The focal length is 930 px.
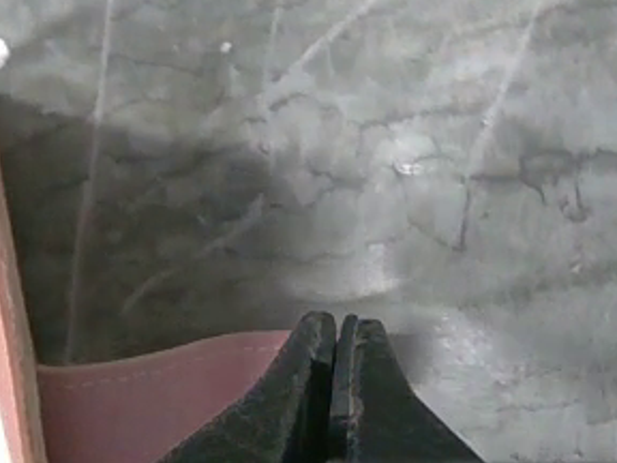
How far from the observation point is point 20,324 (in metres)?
0.201

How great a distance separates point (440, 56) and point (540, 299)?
0.043 meters

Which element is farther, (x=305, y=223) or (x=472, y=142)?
(x=305, y=223)

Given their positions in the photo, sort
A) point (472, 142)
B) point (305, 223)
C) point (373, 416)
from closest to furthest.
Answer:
point (373, 416) < point (472, 142) < point (305, 223)

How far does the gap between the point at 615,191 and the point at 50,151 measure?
0.371 feet

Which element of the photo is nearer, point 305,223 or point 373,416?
point 373,416

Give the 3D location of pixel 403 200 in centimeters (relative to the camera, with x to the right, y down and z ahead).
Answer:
(1.6, -0.5, 15.8)

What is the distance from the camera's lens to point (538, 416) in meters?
0.158

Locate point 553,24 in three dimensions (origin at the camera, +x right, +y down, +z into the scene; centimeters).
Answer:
(3.7, -3.1, 13.7)

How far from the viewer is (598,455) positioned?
154 millimetres

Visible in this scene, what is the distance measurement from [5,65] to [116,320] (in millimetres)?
56

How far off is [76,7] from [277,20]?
44 millimetres

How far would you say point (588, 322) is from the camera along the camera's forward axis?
14.8 cm

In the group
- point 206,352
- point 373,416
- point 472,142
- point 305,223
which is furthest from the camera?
point 206,352

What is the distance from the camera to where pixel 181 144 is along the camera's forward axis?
176 mm

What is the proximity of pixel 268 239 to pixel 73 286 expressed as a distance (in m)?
0.052

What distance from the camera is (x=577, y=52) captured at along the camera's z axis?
136 mm

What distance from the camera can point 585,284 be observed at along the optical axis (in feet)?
0.480

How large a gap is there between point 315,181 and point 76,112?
0.176 feet

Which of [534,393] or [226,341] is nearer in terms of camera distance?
[534,393]

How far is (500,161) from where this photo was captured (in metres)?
0.147

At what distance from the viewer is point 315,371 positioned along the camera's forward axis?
119 millimetres

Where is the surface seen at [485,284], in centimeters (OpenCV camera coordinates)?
(3.0, 0.9, 15.5)
